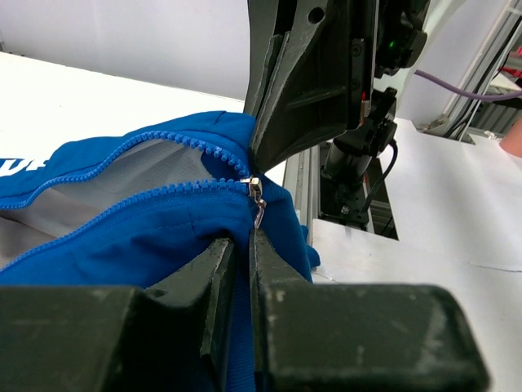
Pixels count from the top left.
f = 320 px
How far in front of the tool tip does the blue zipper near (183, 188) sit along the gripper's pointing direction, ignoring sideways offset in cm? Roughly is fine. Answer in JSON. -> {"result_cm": 1}
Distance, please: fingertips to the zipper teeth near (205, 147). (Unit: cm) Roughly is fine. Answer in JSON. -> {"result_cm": 4}
